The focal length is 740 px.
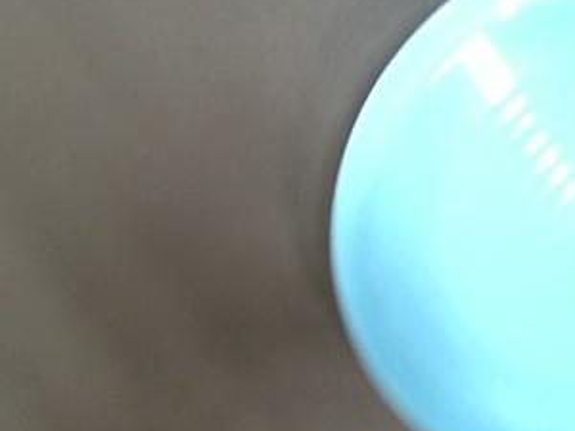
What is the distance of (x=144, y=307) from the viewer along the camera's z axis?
257mm

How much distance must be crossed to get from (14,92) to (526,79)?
0.17 m

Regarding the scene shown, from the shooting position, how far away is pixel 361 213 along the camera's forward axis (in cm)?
23.7

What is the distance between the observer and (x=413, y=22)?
0.24 meters

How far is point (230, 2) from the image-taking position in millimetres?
241

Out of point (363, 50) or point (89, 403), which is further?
point (89, 403)

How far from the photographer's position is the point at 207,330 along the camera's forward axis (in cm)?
25.7

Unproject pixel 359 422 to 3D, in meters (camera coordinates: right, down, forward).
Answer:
(0.025, 0.073, 0.259)

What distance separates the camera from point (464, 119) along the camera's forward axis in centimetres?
23.5

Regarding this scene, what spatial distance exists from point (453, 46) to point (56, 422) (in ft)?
0.62

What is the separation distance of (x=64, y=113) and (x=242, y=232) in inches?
2.81

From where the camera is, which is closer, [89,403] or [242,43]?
[242,43]

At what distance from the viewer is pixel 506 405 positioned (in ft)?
0.81

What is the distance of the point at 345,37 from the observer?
0.789 feet

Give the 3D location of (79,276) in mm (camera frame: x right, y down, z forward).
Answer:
(-72, 21, 257)

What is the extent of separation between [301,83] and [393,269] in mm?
67

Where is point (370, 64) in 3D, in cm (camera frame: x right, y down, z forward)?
(2.7, -4.9, 24.1)

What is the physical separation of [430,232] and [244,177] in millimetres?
64

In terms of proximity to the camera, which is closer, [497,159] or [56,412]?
[497,159]

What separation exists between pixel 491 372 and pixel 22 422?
0.17m

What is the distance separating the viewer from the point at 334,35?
0.790 ft
